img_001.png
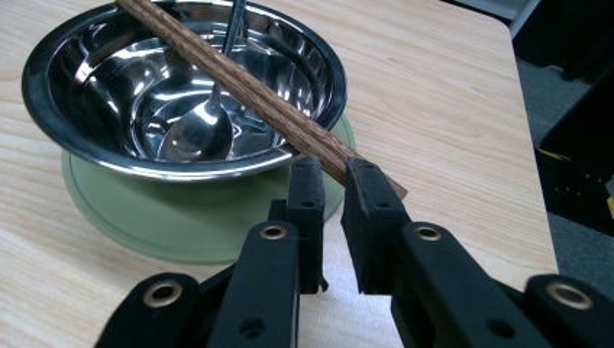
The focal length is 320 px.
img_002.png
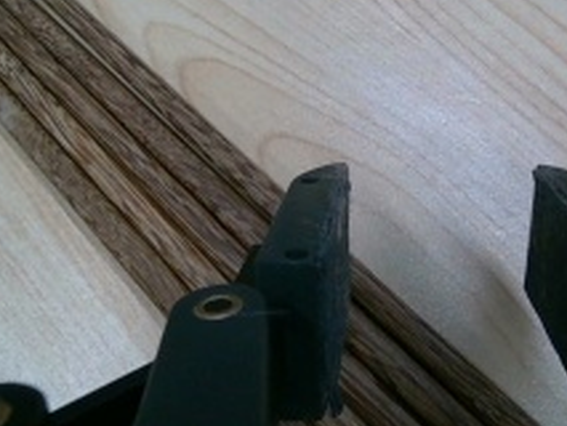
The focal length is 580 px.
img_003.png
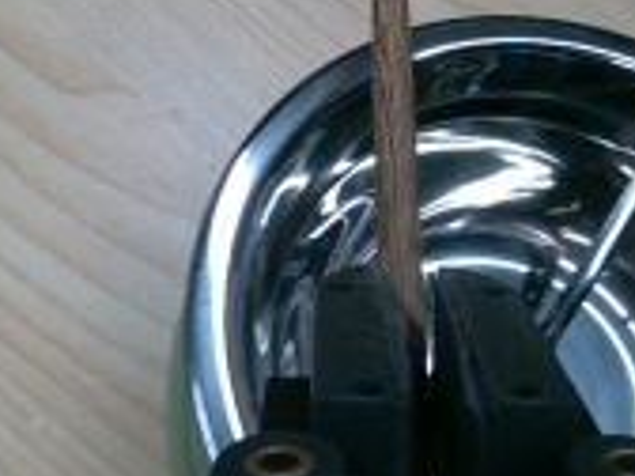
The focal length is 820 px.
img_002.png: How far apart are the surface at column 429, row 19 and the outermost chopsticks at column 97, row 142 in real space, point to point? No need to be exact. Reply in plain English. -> Best guess: 0.08 m.
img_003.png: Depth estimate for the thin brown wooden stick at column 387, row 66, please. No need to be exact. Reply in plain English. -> I'd estimate 0.12 m.
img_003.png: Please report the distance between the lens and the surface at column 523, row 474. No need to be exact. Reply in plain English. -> The camera is 0.08 m from the surface at column 523, row 474.
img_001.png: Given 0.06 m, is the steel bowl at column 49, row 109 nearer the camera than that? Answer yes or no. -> No
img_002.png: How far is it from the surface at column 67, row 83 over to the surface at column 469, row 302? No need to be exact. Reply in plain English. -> They're about 0.10 m apart.
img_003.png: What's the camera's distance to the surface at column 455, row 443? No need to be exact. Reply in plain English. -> About 0.09 m from the camera.
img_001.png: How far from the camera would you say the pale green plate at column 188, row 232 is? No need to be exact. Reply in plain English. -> Estimated at 0.14 m.
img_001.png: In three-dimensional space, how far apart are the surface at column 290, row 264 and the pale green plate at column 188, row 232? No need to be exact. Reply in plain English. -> The distance is about 0.10 m.
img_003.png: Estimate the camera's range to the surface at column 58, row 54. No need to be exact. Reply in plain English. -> Depth: 0.22 m.
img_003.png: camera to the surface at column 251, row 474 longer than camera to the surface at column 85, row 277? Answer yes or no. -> No
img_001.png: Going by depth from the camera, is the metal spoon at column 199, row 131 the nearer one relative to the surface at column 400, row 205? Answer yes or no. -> No
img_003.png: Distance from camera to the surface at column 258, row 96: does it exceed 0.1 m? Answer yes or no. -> Yes
